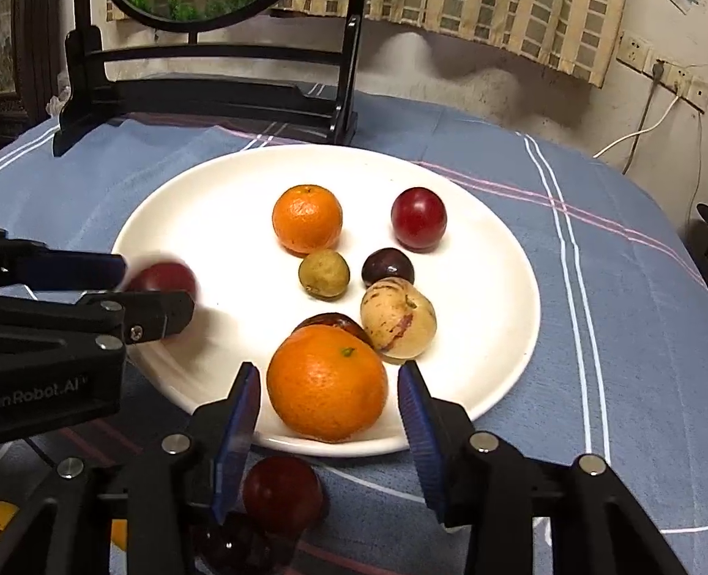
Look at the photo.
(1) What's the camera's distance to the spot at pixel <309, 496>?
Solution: The spot at pixel <309, 496> appears at a camera distance of 0.125m.
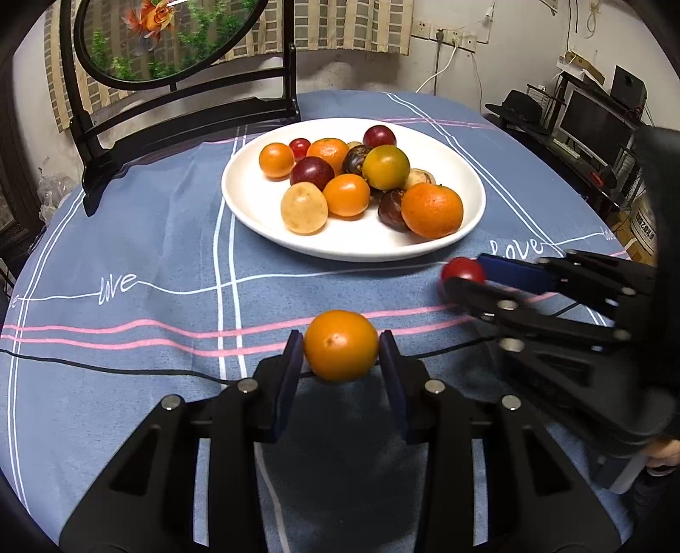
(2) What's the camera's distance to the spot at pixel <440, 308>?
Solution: The spot at pixel <440, 308> appears at a camera distance of 0.173m.
